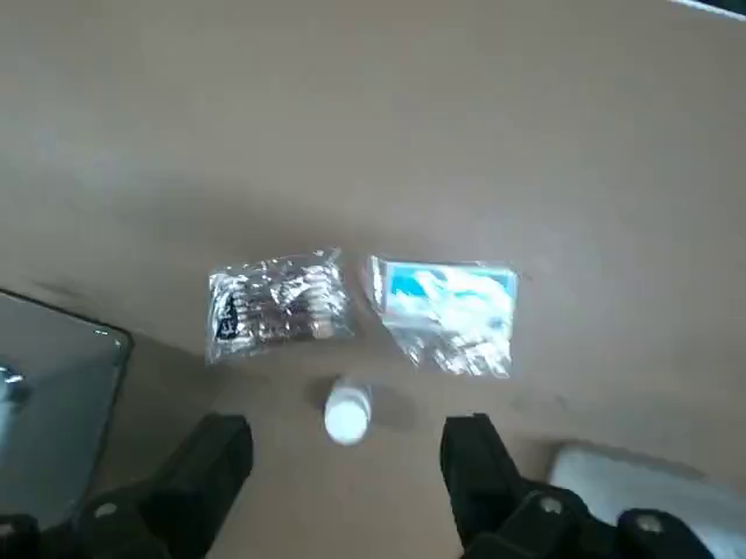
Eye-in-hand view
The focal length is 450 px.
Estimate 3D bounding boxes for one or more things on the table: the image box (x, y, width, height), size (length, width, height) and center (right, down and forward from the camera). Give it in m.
white plastic object: [324, 380, 48, 66], [0.034, 0.030, 0.058], [-0.018, 0.095, 0.338] m

